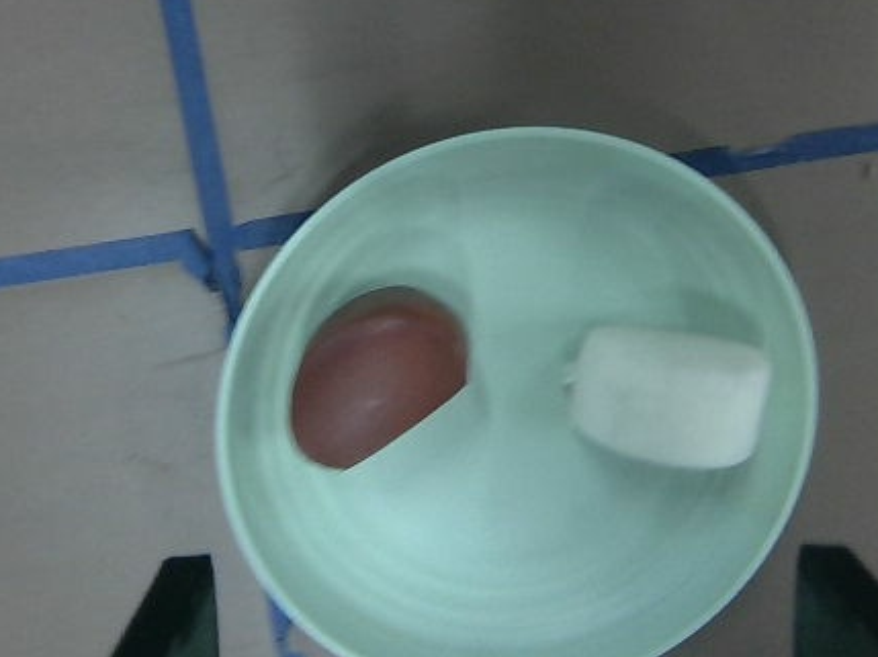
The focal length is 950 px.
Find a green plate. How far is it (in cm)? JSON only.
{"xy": [490, 559], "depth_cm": 34.8}
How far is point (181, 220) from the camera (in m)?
0.32
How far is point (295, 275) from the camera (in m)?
0.31
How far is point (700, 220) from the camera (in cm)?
31.3
